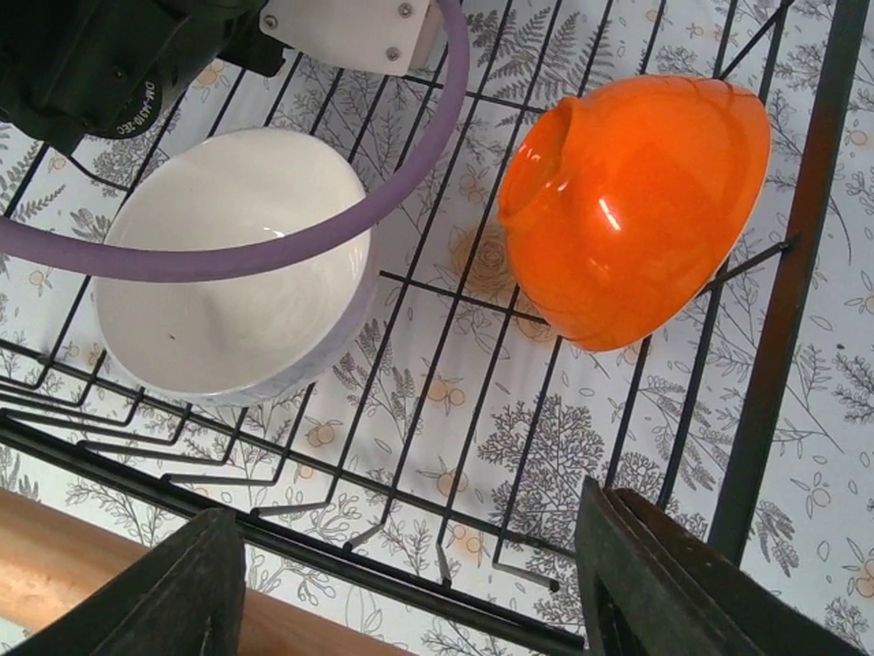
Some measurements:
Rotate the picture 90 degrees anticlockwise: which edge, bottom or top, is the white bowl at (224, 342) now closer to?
bottom
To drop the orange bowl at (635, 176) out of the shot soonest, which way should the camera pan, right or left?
left
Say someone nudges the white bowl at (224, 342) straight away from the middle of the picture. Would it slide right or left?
left
